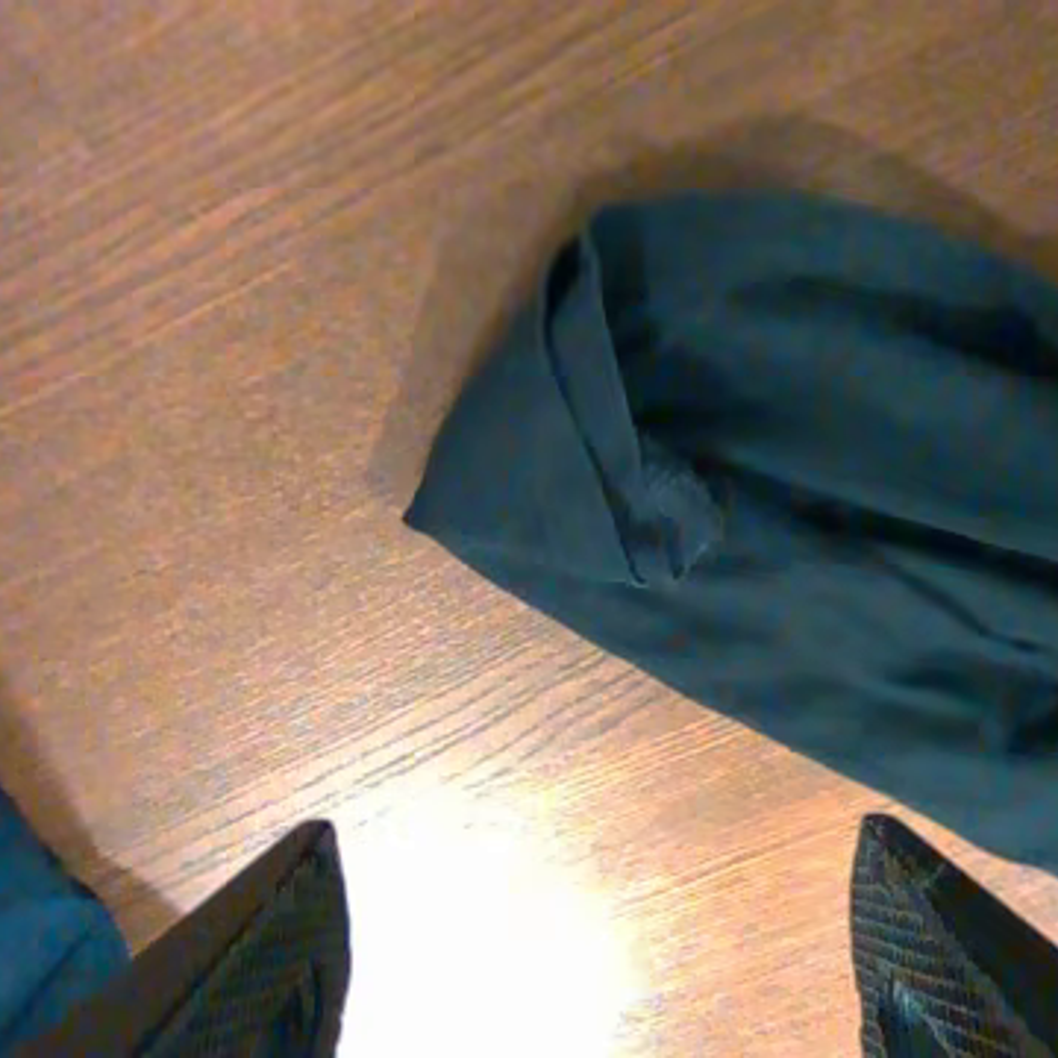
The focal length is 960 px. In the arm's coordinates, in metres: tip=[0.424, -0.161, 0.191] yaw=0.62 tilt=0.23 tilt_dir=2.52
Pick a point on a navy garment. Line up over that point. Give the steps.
Navy garment: at (1050, 548)
Spot straight below the gripper: (650, 504)
Offset right in the picture ≈ 0.111 m
Offset up in the picture ≈ -0.010 m
Picture right, in the arm's axes = (cos(yaw), sin(yaw)) = (cos(0.62), sin(0.62)) = (0.814, 0.581)
Picture up, in the arm's axes = (-sin(yaw), cos(yaw)) = (-0.581, 0.814)
Move = offset right · picture right + offset up · picture up = 0.111 · (0.814, 0.581) + (-0.010) · (-0.581, 0.814) = (0.096, 0.056) m
Goal = tip + move = (0.424, -0.161) + (0.096, 0.056) = (0.520, -0.105) m
Length of the move = √(0.096² + 0.056²) = 0.111 m
Lined up before moving (within 0.02 m)? 0.111 ≥ 0.02, so no
